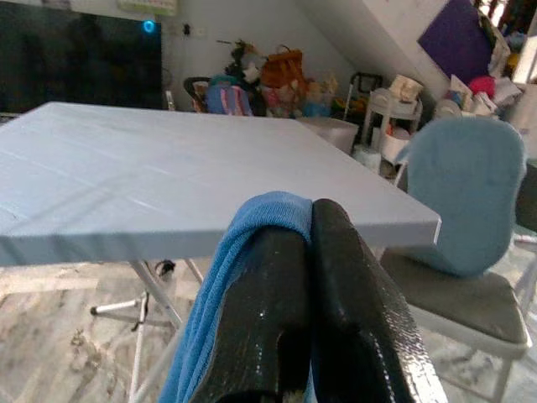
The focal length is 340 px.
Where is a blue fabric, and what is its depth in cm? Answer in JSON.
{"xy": [466, 161], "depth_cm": 91.8}
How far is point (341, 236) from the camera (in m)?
0.075
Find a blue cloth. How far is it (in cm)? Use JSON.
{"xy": [280, 209], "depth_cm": 8.1}
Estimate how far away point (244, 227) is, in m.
0.079
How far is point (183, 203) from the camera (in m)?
0.441
